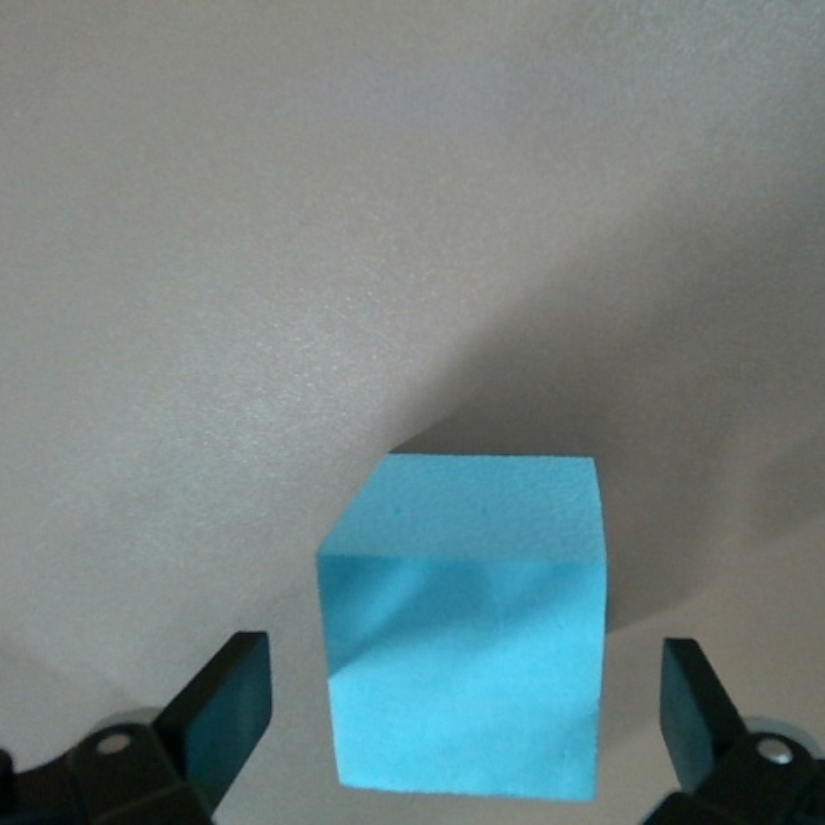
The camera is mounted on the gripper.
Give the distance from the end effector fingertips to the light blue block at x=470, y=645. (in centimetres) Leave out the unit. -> 3.2
